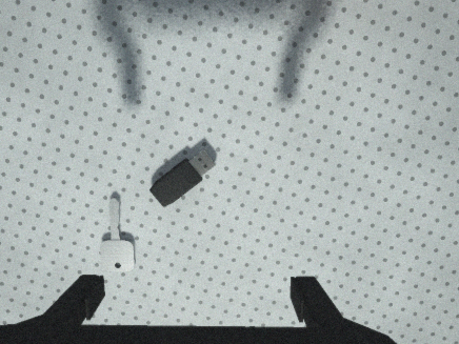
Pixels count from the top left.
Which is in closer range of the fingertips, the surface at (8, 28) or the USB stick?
It's the USB stick.

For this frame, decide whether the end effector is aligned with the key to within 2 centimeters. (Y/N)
N

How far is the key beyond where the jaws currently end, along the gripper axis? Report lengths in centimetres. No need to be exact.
6 centimeters forward.

